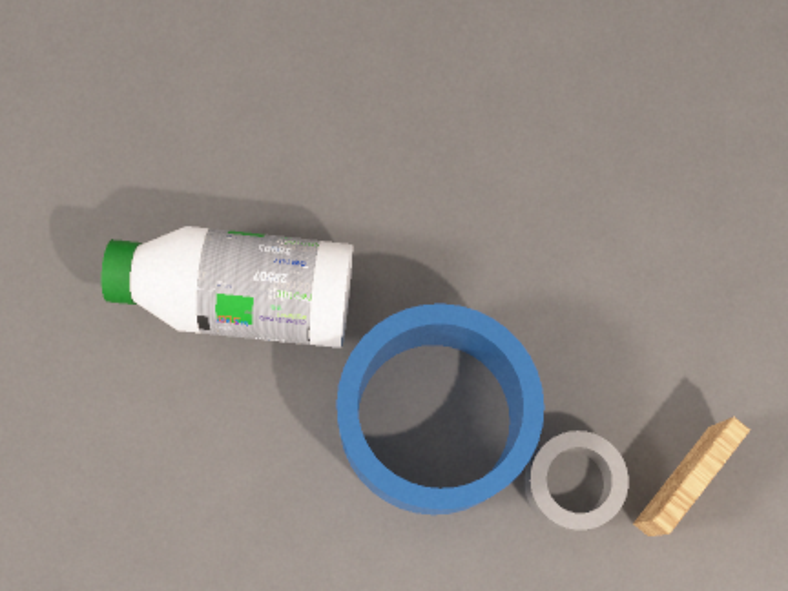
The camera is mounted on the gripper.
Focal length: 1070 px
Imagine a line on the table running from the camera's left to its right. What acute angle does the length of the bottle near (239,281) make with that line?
6 deg
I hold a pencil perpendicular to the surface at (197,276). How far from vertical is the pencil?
10 deg
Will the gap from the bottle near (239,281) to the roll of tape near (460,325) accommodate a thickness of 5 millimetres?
yes
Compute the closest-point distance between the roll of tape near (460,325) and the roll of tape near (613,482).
5 millimetres
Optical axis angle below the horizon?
75 deg
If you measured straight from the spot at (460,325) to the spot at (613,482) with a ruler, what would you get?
107 millimetres
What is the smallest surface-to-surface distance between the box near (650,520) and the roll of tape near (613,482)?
12 millimetres
